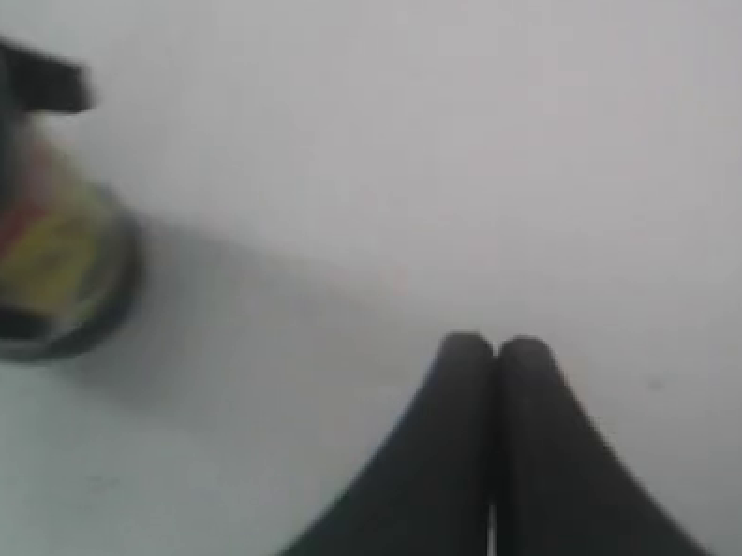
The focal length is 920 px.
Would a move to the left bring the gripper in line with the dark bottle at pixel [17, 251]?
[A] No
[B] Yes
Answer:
[B] Yes
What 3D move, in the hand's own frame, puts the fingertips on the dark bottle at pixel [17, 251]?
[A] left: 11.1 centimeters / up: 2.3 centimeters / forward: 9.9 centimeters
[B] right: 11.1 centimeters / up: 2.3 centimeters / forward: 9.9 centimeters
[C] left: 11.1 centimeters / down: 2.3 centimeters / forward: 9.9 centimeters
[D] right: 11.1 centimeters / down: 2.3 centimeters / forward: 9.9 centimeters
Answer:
[C] left: 11.1 centimeters / down: 2.3 centimeters / forward: 9.9 centimeters
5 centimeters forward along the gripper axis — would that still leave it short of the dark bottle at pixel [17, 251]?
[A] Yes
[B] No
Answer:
[A] Yes
